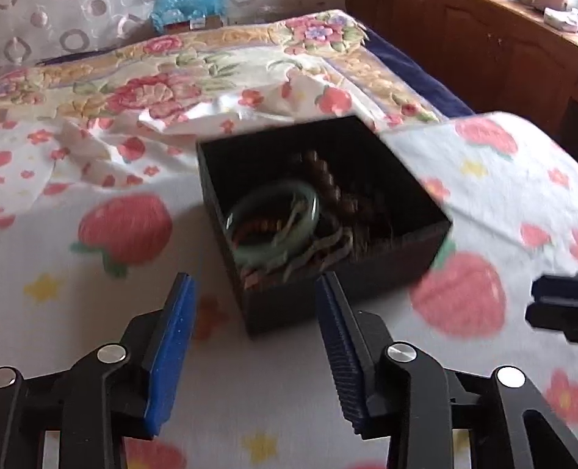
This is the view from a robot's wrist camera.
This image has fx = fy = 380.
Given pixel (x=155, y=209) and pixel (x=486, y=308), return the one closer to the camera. pixel (x=486, y=308)
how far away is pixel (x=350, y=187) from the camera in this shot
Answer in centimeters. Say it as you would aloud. twenty-eight centimetres
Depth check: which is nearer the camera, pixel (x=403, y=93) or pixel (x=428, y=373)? pixel (x=428, y=373)
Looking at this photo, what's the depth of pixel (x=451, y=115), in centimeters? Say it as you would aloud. ninety-two centimetres
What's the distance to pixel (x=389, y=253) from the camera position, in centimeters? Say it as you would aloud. twenty centimetres
